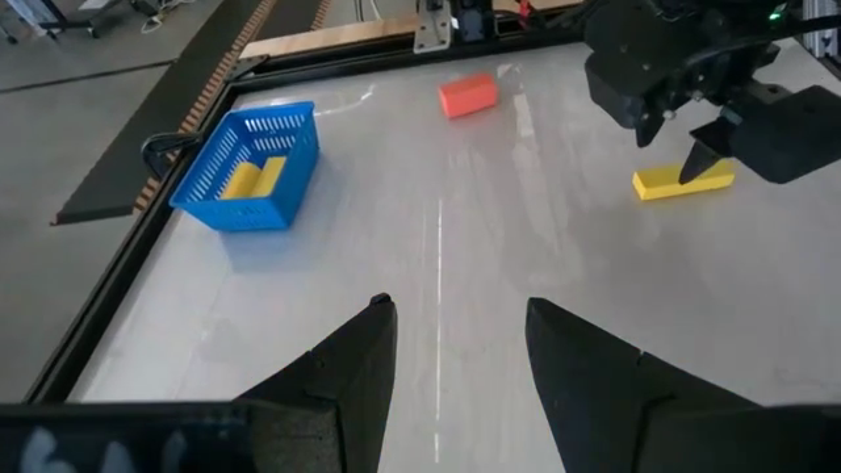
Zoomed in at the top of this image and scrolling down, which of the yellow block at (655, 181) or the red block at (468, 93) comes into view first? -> the red block
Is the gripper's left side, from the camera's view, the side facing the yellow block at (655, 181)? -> no
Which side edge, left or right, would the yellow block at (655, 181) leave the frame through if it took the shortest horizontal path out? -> right
